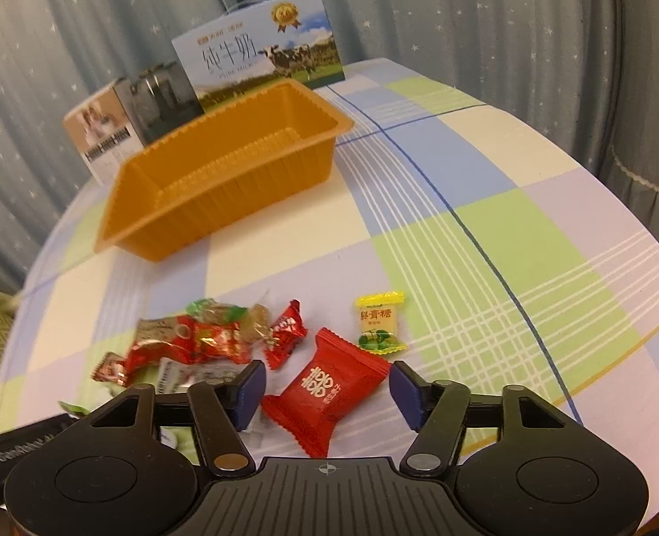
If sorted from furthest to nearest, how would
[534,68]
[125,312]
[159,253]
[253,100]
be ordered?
1. [534,68]
2. [253,100]
3. [159,253]
4. [125,312]

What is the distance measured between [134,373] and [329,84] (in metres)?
0.570

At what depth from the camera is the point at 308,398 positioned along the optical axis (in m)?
0.156

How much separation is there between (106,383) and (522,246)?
356 mm

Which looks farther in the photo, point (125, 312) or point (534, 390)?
point (125, 312)

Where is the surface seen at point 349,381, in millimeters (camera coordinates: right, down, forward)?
(10, 59, 164)

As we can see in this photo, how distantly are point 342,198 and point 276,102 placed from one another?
0.687 ft

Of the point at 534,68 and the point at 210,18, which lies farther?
the point at 534,68

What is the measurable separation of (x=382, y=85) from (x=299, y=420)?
52.7 centimetres

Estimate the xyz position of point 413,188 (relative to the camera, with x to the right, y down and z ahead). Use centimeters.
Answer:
(7.7, -7.2, 28.8)

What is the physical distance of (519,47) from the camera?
0.724 metres

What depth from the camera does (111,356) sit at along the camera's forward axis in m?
0.229

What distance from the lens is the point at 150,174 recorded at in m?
0.398

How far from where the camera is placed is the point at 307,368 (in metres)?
0.166

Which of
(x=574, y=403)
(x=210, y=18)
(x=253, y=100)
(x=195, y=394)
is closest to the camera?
(x=195, y=394)

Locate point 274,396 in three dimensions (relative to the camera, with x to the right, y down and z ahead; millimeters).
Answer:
(-29, 67, 161)

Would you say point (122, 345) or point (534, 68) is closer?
point (122, 345)

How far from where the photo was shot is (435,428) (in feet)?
0.220

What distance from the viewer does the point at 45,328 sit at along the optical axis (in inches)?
12.07

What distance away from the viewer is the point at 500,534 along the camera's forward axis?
0.033 meters

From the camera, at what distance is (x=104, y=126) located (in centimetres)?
48.2

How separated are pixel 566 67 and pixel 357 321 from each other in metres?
1.099

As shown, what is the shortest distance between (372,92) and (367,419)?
48.1cm
